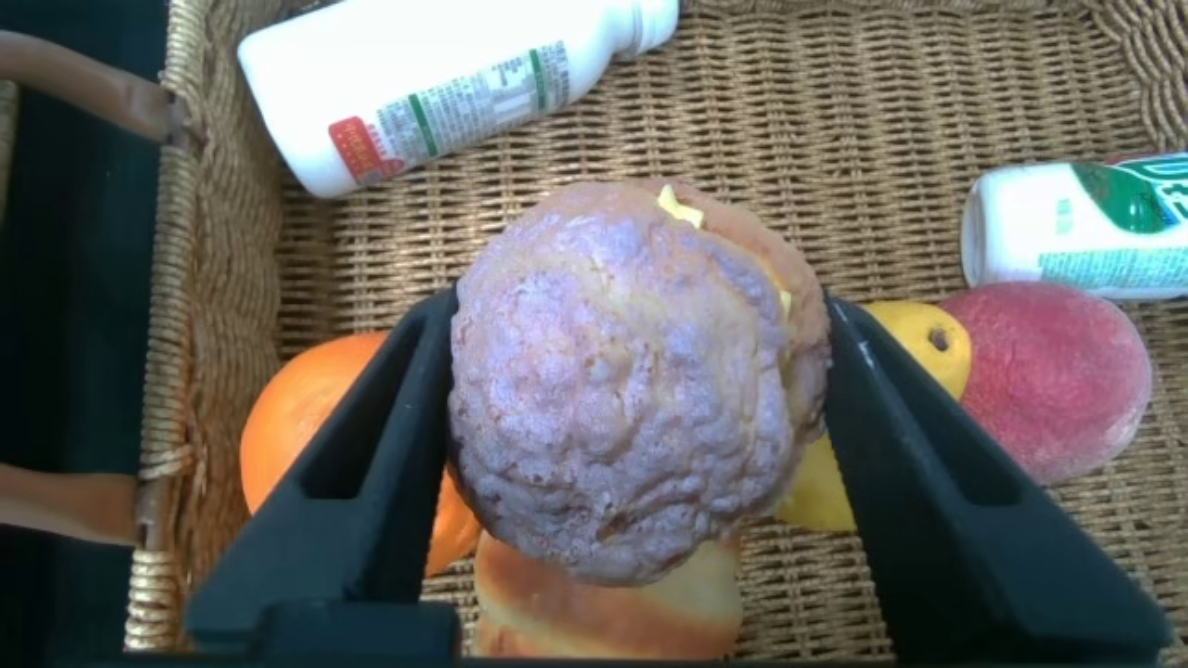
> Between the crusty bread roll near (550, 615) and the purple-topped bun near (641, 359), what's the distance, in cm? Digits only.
9.0
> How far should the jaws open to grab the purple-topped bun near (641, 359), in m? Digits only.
0.063
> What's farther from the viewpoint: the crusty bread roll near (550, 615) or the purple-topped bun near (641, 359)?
crusty bread roll
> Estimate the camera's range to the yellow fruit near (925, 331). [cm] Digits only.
15.5
